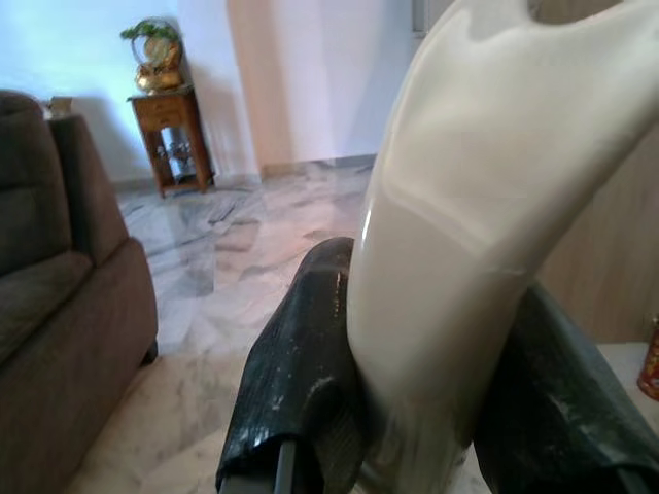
Input: I need to know which of the spot at 40,463 and the spot at 365,402 is farther from the camera.
[1] the spot at 40,463
[2] the spot at 365,402
Output: [1]
Input: Given the spot at 24,102 and the spot at 374,382, return the one closer to the camera.
[1] the spot at 24,102
[2] the spot at 374,382
Output: [2]
Input: What's the length of the vector from the spot at 374,382 to the spot at 40,463?
[1] 54 cm
[2] 254 cm
[3] 117 cm
Output: [3]
Input: Estimate how far from the lens the spot at 59,457 is.
[1] 96 cm
[2] 45 cm
Output: [1]
Input: What's the distance to the spot at 27,374 from the camera position?
[1] 24 cm
[2] 13 cm
[3] 47 cm
[4] 89 cm
Output: [4]
Input: What's the range from the camera to the spot at 25,400?
[1] 142 cm
[2] 89 cm
Output: [2]
Input: Determine the distance from the spot at 27,374 to the spot at 365,402.
[1] 53 cm
[2] 109 cm
Output: [2]
